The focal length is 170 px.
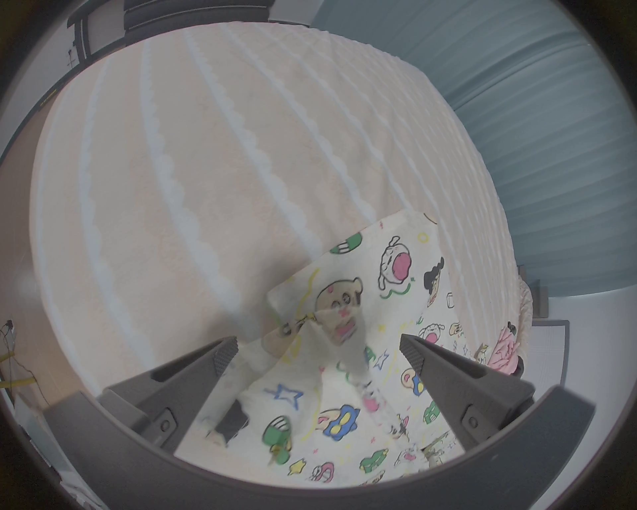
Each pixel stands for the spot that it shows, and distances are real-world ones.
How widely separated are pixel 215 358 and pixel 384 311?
144mm

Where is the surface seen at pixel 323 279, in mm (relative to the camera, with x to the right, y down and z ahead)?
(4, 20, 138)

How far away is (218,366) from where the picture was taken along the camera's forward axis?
0.231ft

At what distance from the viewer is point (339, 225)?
160 millimetres

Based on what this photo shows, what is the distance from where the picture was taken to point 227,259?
0.116 m

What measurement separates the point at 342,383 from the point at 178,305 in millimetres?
142

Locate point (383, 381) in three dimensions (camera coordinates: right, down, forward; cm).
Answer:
(6.7, 12.9, 14.6)

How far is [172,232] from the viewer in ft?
0.333

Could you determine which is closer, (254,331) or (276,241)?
(254,331)

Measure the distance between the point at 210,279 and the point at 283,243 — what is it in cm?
6.1

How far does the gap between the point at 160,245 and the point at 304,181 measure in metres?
0.130

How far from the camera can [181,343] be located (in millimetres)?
93

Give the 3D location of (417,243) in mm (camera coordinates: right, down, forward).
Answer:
(116, -13, 184)

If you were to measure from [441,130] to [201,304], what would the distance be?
0.657m

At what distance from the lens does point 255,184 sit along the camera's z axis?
0.133 m

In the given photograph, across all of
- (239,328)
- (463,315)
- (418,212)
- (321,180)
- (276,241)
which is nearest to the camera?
(239,328)

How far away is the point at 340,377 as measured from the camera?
0.125 meters

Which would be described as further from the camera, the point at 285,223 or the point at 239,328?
the point at 285,223

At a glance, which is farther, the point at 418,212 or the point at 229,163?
the point at 418,212

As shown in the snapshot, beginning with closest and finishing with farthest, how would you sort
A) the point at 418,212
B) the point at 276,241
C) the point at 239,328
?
the point at 239,328 < the point at 276,241 < the point at 418,212

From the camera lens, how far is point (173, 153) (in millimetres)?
105

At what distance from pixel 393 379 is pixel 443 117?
0.800 metres

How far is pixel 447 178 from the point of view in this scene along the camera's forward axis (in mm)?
302
